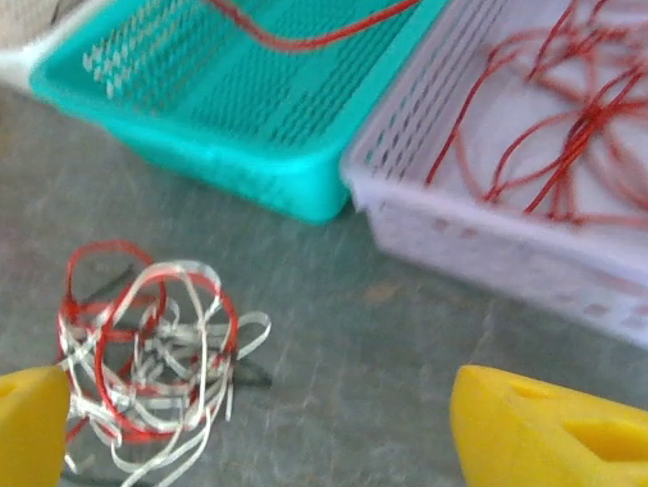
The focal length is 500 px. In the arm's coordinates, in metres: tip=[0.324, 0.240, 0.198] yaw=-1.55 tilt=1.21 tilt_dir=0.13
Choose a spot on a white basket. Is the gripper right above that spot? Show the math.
White basket: at (601, 277)
Spot straight below the gripper: below the image
Gap right in the image ~ 0.112 m
Gap up in the image ~ 0.079 m
Image right, in the arm's axes = (cos(yaw), sin(yaw)) = (cos(-1.55), sin(-1.55)) = (0.021, -1.000)
Image up, in the arm's axes = (-sin(yaw), cos(yaw)) = (1.000, 0.021)
Move = gap right * image right + gap up * image up = 0.112 * (0.021, -1.000) + 0.079 * (1.000, 0.021) = (0.081, -0.110) m
Target = tip + move = (0.324, 0.240) + (0.081, -0.110) = (0.405, 0.130) m
Distance to move = sqrt(0.081**2 + (-0.110)**2) = 0.137 m
Lined up (within 0.02 m)? 0.137 >= 0.02, so no
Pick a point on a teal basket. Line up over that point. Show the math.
Teal basket: at (224, 110)
Spot straight below the gripper: below the image
Gap right in the image ~ -0.081 m
Gap up in the image ~ 0.317 m
Image right, in the arm's axes = (cos(yaw), sin(yaw)) = (cos(-1.55), sin(-1.55)) = (0.021, -1.000)
Image up, in the arm's axes = (-sin(yaw), cos(yaw)) = (1.000, 0.021)
Move = gap right * image right + gap up * image up = -0.081 * (0.021, -1.000) + 0.317 * (1.000, 0.021) = (0.315, 0.088) m
Target = tip + move = (0.324, 0.240) + (0.315, 0.088) = (0.639, 0.328) m
Distance to move = sqrt(0.315**2 + 0.088**2) = 0.327 m
Lined up before the move (within 0.02 m)? 0.327 >= 0.02, so no
